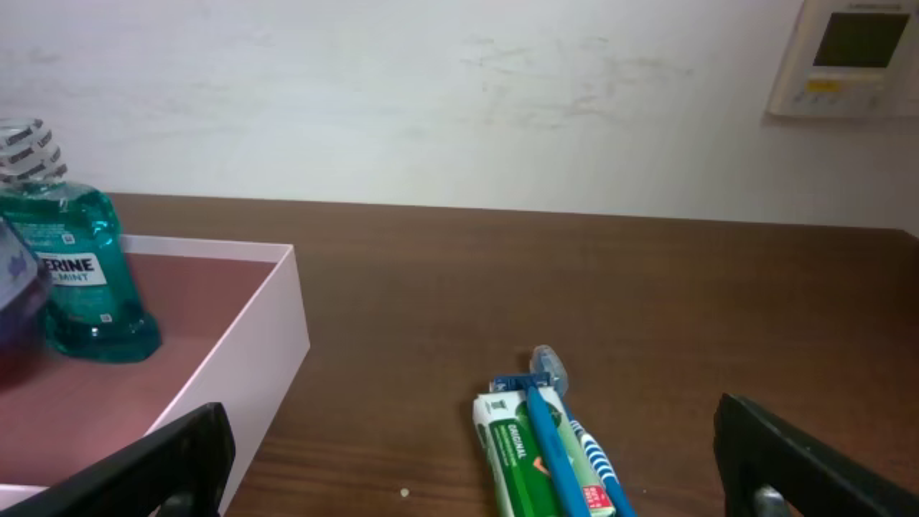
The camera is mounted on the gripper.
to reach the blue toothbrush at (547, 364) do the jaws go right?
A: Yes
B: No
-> A: Yes
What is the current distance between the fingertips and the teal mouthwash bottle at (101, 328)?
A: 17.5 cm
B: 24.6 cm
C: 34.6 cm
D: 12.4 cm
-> C: 34.6 cm
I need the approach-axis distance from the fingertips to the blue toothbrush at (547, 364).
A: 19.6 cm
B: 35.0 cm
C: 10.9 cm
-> A: 19.6 cm
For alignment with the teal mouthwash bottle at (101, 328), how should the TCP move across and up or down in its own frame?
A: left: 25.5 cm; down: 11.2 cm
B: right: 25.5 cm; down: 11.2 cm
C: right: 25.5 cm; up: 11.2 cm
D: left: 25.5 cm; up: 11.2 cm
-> A: left: 25.5 cm; down: 11.2 cm
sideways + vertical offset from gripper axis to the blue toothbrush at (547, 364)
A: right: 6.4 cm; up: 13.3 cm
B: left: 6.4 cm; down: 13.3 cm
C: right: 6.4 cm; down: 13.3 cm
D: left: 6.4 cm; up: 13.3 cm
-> C: right: 6.4 cm; down: 13.3 cm
